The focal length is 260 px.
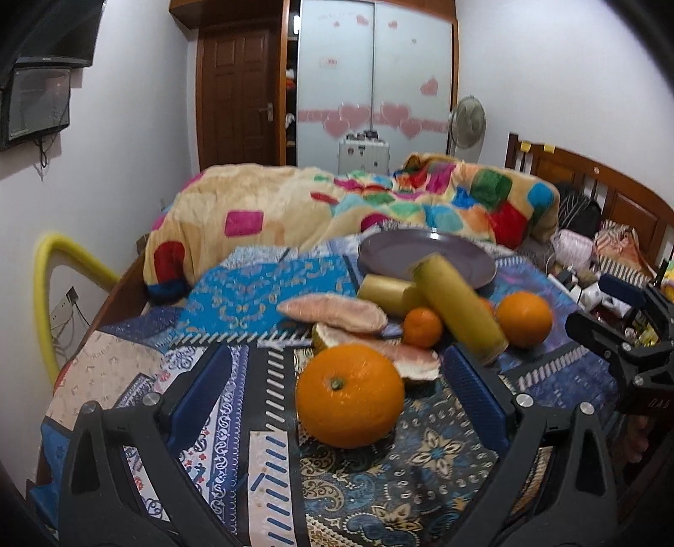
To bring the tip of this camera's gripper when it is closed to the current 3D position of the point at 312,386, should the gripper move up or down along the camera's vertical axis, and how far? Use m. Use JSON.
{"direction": "down", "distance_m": 0.029}

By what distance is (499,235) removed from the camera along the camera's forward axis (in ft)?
2.045

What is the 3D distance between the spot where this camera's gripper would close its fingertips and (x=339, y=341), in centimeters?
7.6

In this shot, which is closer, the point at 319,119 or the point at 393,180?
the point at 393,180

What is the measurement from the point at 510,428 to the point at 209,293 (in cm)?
31.8

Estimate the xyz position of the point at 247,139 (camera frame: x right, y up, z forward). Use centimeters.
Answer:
(-90.9, 132.8, 225.9)

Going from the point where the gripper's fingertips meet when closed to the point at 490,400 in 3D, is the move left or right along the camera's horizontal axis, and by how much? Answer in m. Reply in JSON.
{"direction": "right", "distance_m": 0.050}

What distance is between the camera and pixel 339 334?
0.215 meters

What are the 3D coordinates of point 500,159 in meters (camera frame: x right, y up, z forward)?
(1.207, 0.829, 1.510)

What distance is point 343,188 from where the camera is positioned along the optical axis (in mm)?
946

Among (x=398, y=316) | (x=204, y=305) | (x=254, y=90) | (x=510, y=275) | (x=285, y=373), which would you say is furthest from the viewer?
(x=254, y=90)

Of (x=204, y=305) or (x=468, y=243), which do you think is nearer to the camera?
(x=204, y=305)

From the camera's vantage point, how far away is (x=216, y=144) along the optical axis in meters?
2.228

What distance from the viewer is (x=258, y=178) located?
0.754 meters

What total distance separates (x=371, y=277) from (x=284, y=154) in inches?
75.32

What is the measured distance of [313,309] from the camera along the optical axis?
238 mm

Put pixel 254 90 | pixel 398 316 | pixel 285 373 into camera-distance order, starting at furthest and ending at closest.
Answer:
pixel 254 90
pixel 398 316
pixel 285 373

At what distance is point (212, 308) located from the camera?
0.876 feet

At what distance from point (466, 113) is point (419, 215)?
1.486 m

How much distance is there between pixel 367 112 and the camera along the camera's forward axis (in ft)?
6.001

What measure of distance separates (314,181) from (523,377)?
833 mm

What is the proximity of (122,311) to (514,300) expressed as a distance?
66.6cm

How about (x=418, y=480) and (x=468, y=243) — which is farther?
(x=468, y=243)

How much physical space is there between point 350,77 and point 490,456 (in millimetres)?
2286

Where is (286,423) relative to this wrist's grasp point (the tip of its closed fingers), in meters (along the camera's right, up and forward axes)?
(-0.035, -0.071, 0.024)

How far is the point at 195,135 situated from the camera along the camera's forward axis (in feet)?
6.926

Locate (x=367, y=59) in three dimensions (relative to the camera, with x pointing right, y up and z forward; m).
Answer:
(0.244, 1.731, 1.583)
